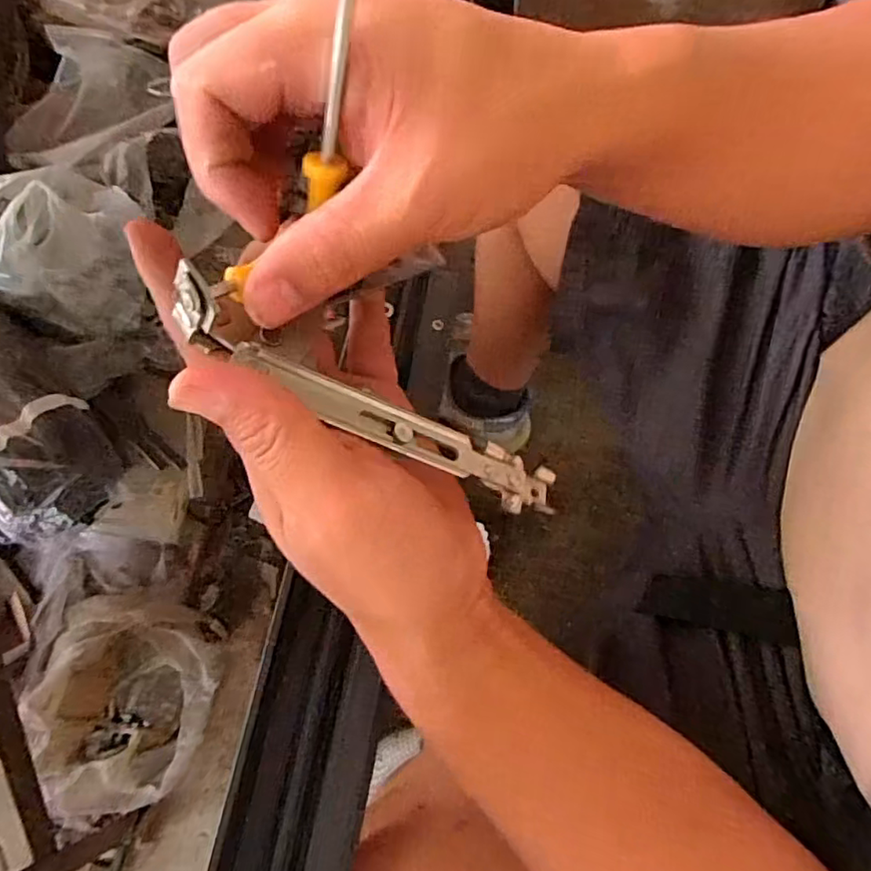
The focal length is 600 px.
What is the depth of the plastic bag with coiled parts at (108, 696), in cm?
74.5
